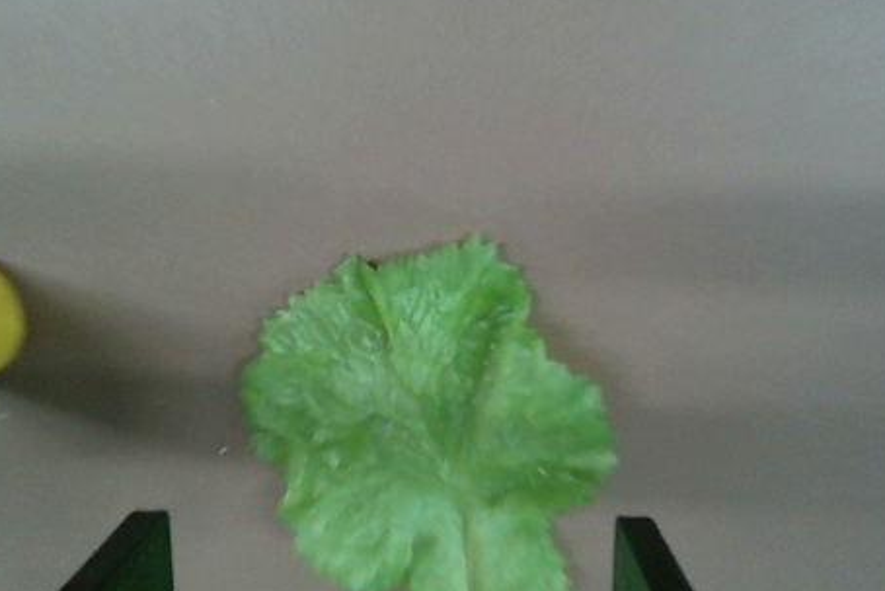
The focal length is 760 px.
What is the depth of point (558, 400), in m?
0.240
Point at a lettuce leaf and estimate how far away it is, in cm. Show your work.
Position in the image: (429, 451)
Opposite edges: (296, 547), (566, 365)
Span in pixels = √((566 − 296)² + (547 − 365)²) = 326 px
Actual span ≈ 10.7 cm
Distance from the camera = focal length × actual span ÷ span in pixels = 760 × 10.7 ÷ 326 = 24.9 cm
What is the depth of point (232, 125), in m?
0.239
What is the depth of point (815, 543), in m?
0.266
